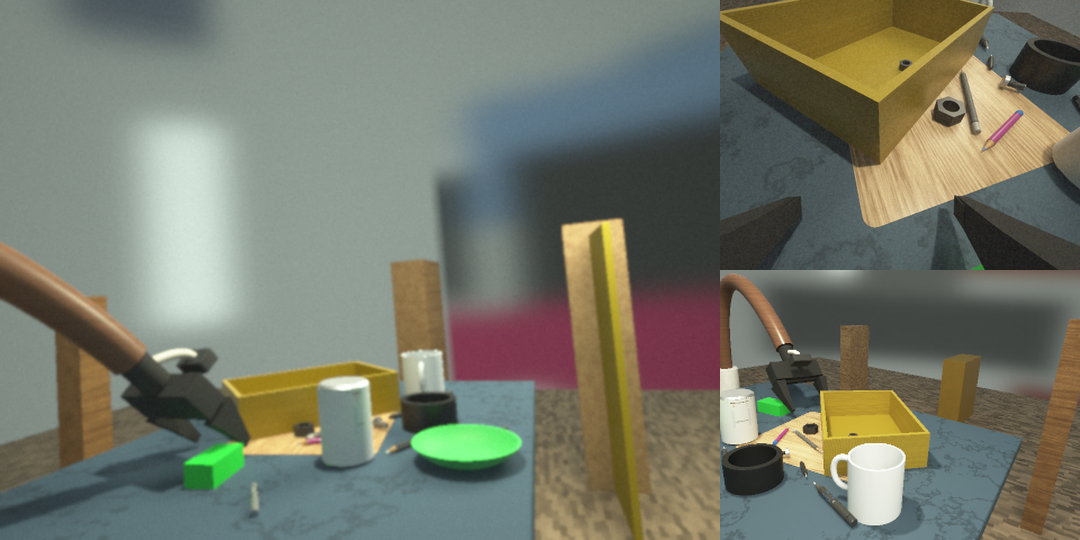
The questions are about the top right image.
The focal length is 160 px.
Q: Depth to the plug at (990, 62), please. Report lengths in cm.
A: Roughly 28.5 cm.
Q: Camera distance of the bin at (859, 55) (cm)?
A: Looks like 27.5 cm.
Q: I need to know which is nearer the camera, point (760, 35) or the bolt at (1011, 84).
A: The closer one is point (760, 35).
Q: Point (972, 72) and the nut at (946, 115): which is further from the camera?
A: Point (972, 72) lies farther out.
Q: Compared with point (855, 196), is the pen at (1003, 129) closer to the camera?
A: No
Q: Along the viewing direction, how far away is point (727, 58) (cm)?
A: Its depth is about 24.1 cm.
